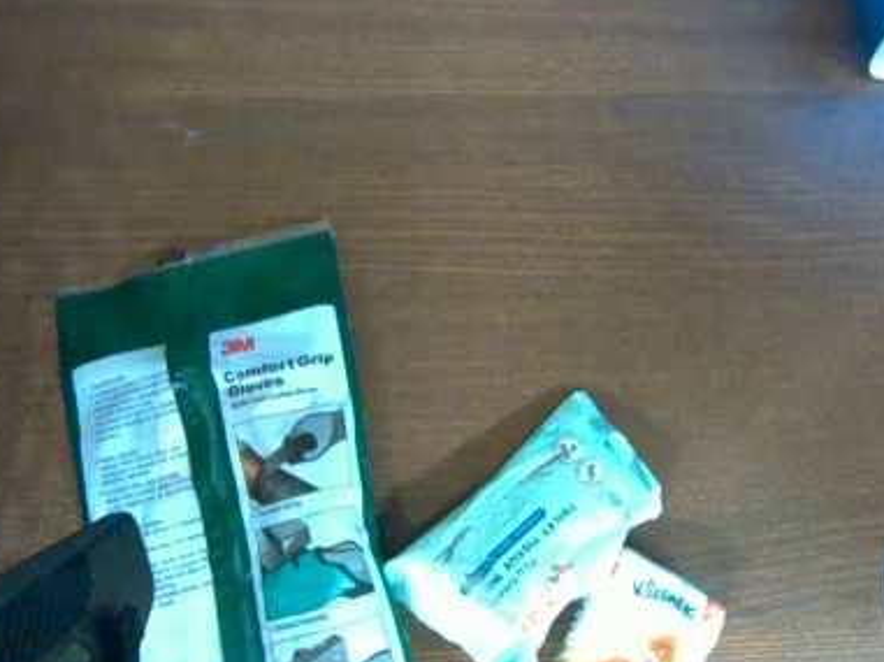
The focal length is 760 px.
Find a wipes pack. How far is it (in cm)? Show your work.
Pixel: (518, 553)
Endpoints: (441, 635), (636, 457)
Apparent size = √((636 − 441)² + (635 − 457)²) = 264 px
Actual size ≈ 11.5 cm
Depth = focal length × actual size / apparent size = 760 × 11.5 / 264 = 33.1 cm
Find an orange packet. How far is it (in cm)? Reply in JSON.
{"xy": [643, 637], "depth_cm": 32.5}
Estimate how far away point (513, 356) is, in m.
0.378
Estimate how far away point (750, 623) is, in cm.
35.2
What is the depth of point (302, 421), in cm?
34.1
